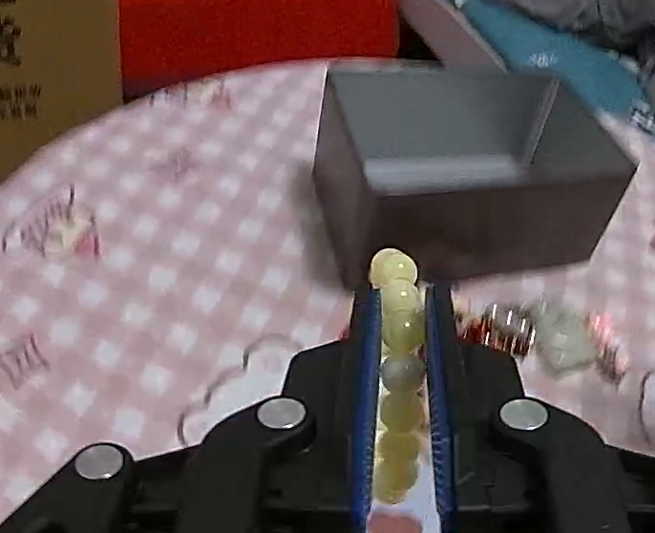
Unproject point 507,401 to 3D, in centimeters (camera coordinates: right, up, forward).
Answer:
(2.6, -2.1, 8.4)

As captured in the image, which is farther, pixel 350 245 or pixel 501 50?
pixel 501 50

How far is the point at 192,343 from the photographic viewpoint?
9.79 inches

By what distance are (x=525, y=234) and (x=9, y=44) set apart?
0.988m

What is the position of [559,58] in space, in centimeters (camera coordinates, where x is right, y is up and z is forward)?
(47.7, 42.2, 109.8)

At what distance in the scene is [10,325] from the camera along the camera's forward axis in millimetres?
237

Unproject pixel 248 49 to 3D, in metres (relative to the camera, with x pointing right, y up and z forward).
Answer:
(-0.210, 0.544, 1.423)

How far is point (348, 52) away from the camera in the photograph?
151.6cm

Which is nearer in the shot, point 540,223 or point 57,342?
point 57,342

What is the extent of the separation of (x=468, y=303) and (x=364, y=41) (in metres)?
1.373

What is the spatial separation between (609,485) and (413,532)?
15.6cm

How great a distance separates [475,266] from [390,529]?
13.4 cm

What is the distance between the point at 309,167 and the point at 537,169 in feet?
0.458

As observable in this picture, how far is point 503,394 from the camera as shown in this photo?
0.087 meters

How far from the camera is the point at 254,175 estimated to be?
1.063ft

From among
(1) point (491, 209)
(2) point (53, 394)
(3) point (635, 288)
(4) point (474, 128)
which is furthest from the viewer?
(4) point (474, 128)

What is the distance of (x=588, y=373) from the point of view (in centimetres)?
25.6

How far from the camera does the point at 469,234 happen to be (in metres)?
0.260

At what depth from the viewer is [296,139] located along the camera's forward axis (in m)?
0.348

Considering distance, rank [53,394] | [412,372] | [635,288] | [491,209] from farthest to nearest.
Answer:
[635,288]
[491,209]
[53,394]
[412,372]

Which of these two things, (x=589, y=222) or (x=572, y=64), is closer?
(x=589, y=222)

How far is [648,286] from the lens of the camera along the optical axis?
0.297 meters

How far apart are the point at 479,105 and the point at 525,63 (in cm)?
85.9
